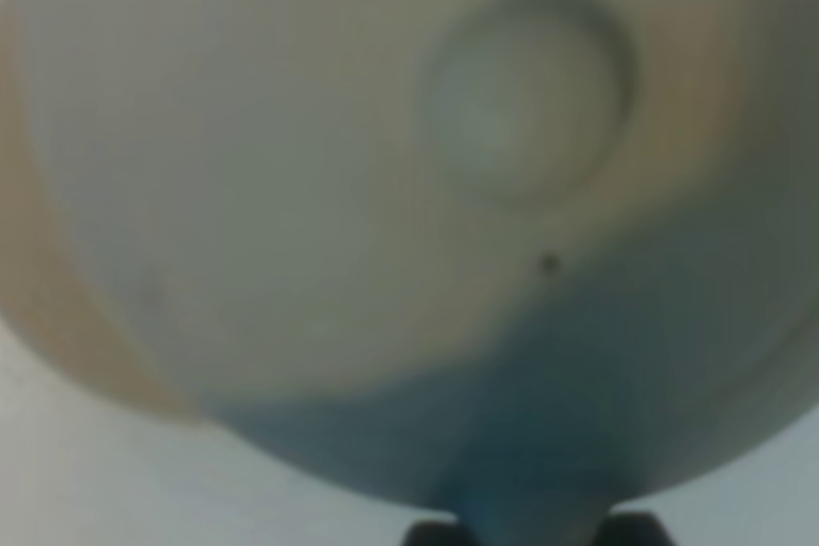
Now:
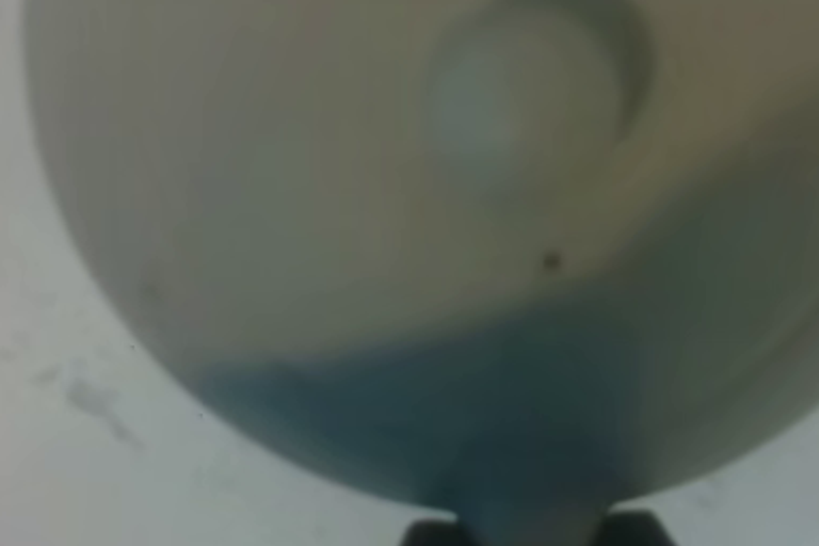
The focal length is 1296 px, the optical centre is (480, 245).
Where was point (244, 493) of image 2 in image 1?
out of view
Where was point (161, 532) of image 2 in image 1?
out of view
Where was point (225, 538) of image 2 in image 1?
out of view
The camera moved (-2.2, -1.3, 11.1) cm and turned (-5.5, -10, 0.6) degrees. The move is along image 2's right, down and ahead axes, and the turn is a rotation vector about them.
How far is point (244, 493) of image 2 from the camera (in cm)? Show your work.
Match in image 1: out of view, so can't triangulate
Depth by eye ~ 18.8 cm
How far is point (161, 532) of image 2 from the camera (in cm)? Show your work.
Match in image 1: out of view, so can't triangulate
Depth by eye ~ 18.9 cm
